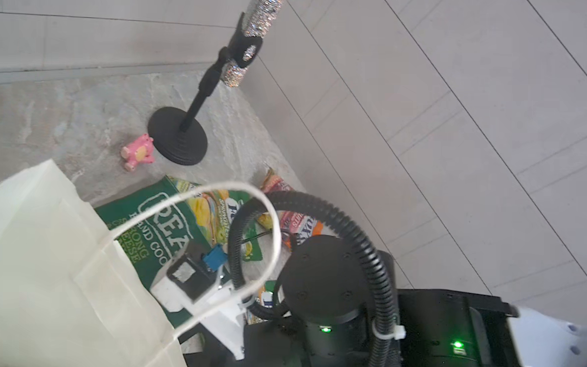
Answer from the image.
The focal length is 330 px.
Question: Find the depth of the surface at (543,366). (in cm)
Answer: Around 23.1 centimetres.

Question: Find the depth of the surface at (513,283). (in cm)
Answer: Around 69.4 centimetres.

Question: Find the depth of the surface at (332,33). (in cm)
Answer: Around 76.5 centimetres.

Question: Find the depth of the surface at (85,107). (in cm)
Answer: Around 50.9 centimetres.

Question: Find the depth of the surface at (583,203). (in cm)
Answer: Around 63.2 centimetres.

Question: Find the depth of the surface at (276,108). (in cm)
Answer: Around 86.3 centimetres.

